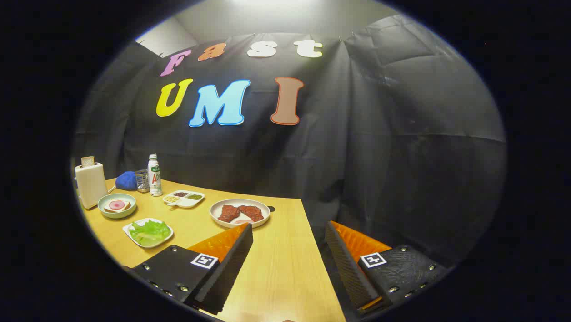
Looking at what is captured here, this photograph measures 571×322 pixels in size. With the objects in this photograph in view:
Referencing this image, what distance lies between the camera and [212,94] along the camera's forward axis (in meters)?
0.70

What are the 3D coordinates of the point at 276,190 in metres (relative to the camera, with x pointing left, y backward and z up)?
(0.047, -0.764, -0.176)

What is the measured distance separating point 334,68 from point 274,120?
536 mm

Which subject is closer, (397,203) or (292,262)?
(292,262)

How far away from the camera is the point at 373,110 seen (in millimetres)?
587

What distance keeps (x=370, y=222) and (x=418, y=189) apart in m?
0.28

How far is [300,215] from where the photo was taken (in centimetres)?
52.0

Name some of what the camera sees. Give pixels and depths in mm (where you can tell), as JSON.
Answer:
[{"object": "white rounded-square tray", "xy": [129, 230]}, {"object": "light wooden worktop", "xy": [278, 269], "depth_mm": 228}, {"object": "bread slice", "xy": [88, 161]}, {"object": "pink round slice", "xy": [117, 205]}]

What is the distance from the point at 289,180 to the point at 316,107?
0.46 metres

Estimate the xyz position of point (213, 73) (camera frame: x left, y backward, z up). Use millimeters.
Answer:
(461, -705, 642)

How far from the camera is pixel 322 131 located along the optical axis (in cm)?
71.6

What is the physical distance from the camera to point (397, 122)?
1.661 ft

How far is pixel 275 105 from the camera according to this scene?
716 millimetres

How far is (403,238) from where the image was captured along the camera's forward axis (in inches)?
15.35

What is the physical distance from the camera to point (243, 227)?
0.13m

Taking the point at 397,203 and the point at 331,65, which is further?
the point at 331,65

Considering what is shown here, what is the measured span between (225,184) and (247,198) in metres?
0.17

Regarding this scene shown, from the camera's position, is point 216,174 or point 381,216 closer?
point 381,216
